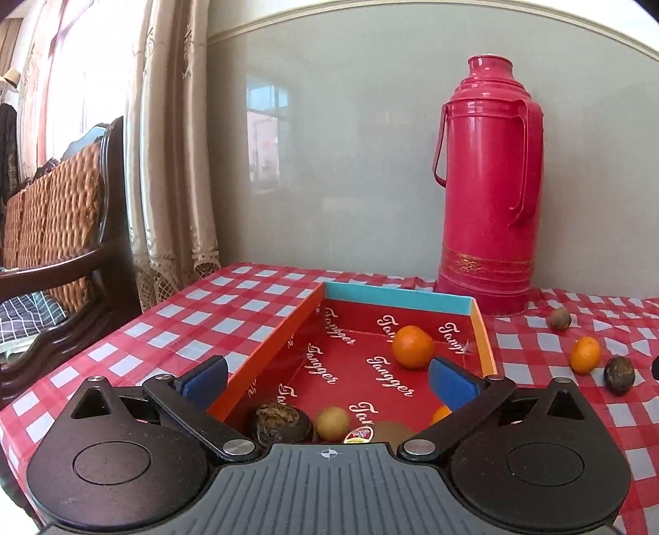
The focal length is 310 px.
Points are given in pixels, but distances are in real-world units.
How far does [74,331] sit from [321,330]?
61.6 cm

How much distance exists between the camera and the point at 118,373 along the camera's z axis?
0.858 ft

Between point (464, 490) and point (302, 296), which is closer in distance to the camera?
point (464, 490)

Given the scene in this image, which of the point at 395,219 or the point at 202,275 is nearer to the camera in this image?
the point at 395,219

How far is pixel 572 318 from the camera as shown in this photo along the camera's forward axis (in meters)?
0.332

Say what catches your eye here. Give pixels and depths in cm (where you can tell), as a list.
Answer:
- red cardboard box [480,329]: 24.4 cm
- dark wrinkled fruit [280,422]: 18.6 cm
- small yellow-brown fruit [332,423]: 19.5 cm
- wicker chair [58,231]

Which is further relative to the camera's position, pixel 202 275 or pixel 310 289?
pixel 202 275

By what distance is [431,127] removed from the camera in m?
0.458

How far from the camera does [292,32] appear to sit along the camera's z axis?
46.8 cm

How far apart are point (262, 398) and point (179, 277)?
472 mm

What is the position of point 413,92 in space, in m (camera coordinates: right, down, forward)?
(0.147, -0.334, 0.446)

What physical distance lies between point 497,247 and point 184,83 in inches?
25.55

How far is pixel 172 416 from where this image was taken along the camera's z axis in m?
0.070

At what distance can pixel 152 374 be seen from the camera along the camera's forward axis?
266 millimetres

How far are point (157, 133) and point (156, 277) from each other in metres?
0.297

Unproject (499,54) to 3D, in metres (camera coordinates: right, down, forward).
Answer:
(0.300, -0.403, 0.363)

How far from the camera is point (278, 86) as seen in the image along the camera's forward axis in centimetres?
51.9

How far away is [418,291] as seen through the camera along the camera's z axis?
0.315 meters
